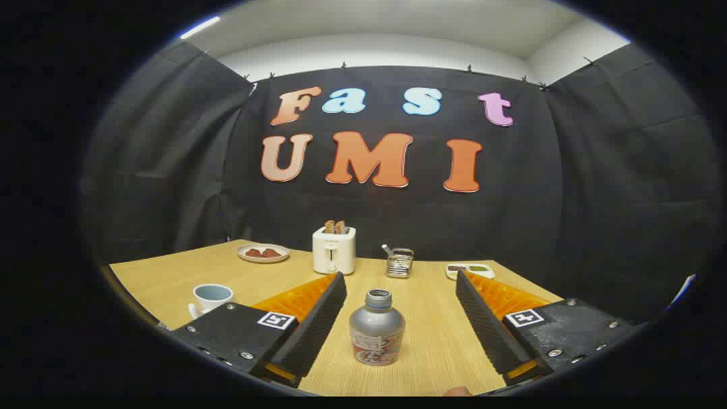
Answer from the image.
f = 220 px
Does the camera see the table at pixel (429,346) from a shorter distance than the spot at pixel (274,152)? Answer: Yep
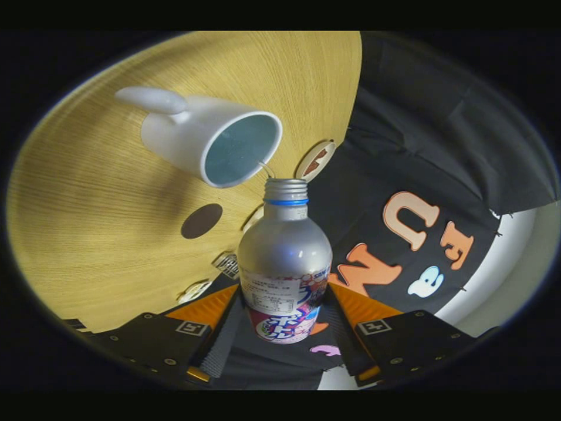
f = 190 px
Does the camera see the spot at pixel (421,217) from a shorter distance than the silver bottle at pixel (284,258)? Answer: Nope
